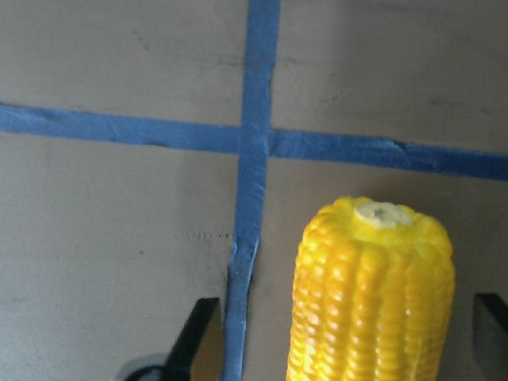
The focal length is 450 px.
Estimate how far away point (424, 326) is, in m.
0.13
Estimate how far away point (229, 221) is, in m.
0.17
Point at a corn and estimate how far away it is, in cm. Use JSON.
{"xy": [375, 277], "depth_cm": 12.8}
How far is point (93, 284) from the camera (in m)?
0.17
